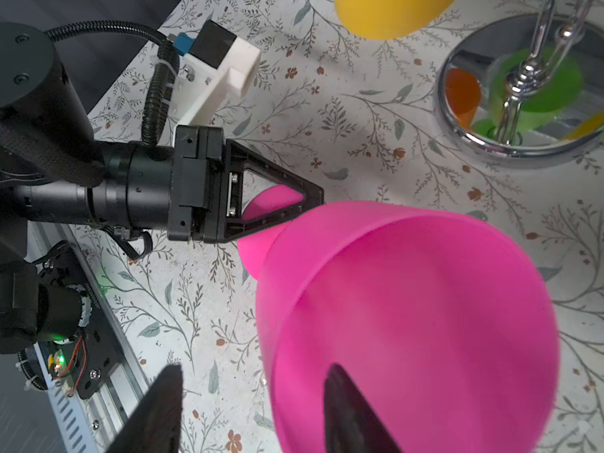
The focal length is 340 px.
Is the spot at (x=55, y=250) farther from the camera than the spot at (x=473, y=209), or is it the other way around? The spot at (x=55, y=250), by depth.
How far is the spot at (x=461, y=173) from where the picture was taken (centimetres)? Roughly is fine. Close to 35 cm.
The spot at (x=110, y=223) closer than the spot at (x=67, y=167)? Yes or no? no
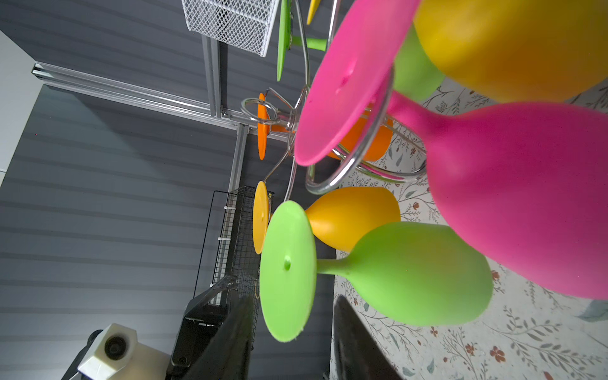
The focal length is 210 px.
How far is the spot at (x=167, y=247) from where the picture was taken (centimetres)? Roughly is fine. Close to 62 cm.
